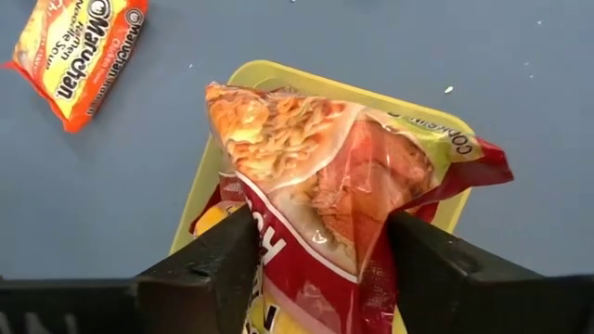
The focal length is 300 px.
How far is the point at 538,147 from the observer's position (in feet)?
0.548

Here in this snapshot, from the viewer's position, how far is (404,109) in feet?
0.613

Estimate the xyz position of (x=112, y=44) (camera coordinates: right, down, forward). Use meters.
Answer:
(-0.153, -0.102, 0.253)

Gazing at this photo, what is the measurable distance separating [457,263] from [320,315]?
3.8 cm

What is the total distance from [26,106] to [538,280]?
441 mm

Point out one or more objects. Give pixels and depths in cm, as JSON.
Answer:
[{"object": "red Maruchan noodle packet", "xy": [324, 186], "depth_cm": 8.1}]

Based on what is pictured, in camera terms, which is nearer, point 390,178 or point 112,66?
point 390,178

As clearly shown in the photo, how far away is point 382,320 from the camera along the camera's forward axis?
0.086 m

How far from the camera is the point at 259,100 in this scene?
0.111 m

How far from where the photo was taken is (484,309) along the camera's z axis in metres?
0.054

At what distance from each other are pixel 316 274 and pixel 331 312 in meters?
0.011

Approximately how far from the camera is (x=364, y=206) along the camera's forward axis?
0.080 m

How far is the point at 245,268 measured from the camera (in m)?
0.083

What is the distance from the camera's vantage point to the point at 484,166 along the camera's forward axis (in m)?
0.087

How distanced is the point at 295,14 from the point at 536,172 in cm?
18.1

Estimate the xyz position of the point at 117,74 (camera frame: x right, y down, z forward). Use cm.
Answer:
(-16.5, -8.4, 27.9)

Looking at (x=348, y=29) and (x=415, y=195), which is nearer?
(x=415, y=195)

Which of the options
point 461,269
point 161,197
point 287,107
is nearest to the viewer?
point 461,269
